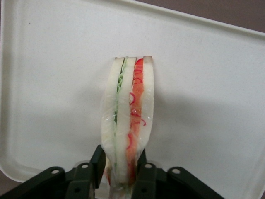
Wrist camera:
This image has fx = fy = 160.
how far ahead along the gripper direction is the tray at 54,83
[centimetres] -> Roughly 5.9 centimetres.
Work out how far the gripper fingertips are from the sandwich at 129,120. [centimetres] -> Roughly 4.2 centimetres.
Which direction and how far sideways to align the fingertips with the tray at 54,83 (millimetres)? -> Left by 92 millimetres.
